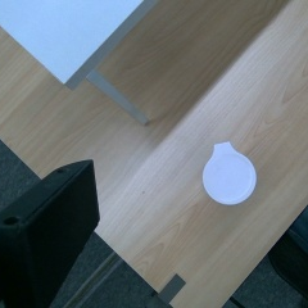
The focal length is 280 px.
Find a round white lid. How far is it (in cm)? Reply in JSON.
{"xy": [228, 175], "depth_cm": 32.8}
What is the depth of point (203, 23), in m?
0.48
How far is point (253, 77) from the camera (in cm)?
46.4
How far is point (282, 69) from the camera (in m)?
0.46
